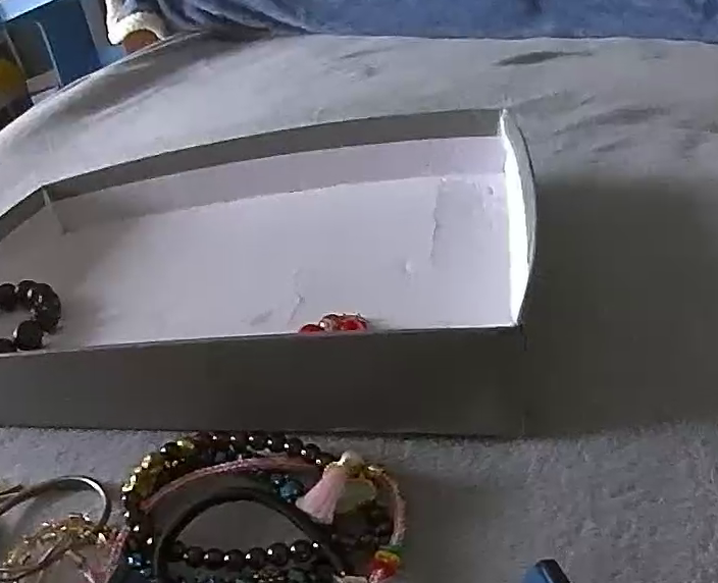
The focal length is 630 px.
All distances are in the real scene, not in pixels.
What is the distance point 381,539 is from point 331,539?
1.3 cm

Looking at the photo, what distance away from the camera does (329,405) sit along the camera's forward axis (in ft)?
0.563

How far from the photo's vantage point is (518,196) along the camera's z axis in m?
0.242

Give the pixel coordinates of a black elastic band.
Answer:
[278,555]

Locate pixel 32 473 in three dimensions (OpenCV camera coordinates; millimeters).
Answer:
(-113, 59, 189)

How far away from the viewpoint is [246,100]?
1.990 ft

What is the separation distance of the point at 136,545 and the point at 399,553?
6.9 centimetres

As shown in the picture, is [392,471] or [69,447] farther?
[69,447]

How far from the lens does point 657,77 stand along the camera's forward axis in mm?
501

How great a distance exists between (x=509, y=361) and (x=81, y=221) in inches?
12.53

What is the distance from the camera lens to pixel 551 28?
0.822 metres

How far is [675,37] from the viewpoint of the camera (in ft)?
2.414

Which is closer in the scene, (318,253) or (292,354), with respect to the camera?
(292,354)

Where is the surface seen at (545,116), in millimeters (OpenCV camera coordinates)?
(130, -127, 420)

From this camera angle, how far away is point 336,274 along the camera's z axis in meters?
0.259

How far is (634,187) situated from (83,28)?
2.039 m

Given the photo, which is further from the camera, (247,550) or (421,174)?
(421,174)

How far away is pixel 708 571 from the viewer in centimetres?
11.9
